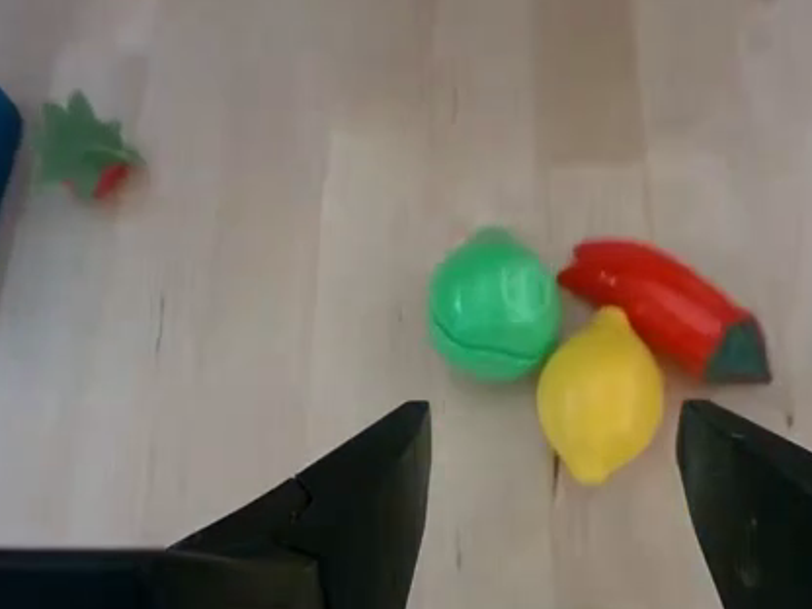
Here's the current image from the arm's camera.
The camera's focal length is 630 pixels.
Query: How much left-right adjustment before the fingers are lined up with the red pepper?
Result: Right: 2.1 inches
Query: how much further forward from the gripper tips to the red pepper
Result: 4.7 inches
Query: would 2 inches of forward travel leave the gripper short of the green pear-shaped fruit
Reply YES or NO.
Result: YES
Query: Left or right: which way must the jaws travel to line up with the yellow lemon?
Result: Right
Query: Along the approach direction, how far must the gripper still advance to reach the yellow lemon?
Result: 3.3 inches
